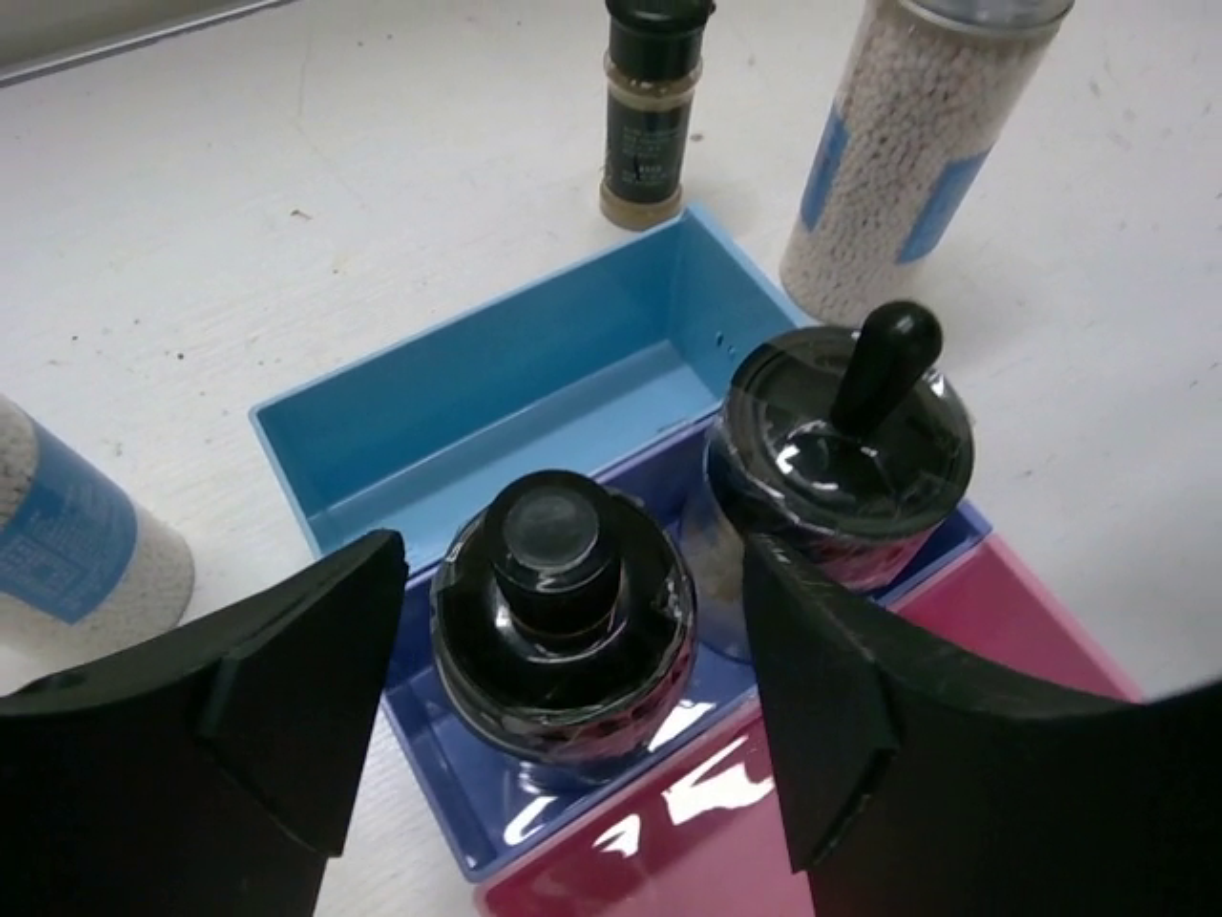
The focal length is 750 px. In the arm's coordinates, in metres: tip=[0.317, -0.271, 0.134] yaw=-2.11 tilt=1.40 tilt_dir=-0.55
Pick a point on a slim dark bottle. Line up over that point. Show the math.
Slim dark bottle: pixel (652, 62)
Where the gripper would land: (569, 550)
Offset right in the image ≈ 0.028 m
Offset up in the image ≈ 0.217 m
Image right, in the arm's axes = (cos(yaw), sin(yaw)) = (cos(-2.11), sin(-2.11)) = (-0.513, -0.858)
Image up, in the arm's axes = (-sin(yaw), cos(yaw)) = (0.858, -0.513)
Move = offset right × image right + offset up × image up = 0.028 × (-0.513, -0.858) + 0.217 × (0.858, -0.513) = (0.172, -0.135) m
Target = tip + move = (0.317, -0.271) + (0.172, -0.135) = (0.489, -0.406) m
Length of the move = √(0.172² + (-0.135)²) = 0.219 m
Lined up before moving (within 0.02 m)? 0.219 ≥ 0.02, so no
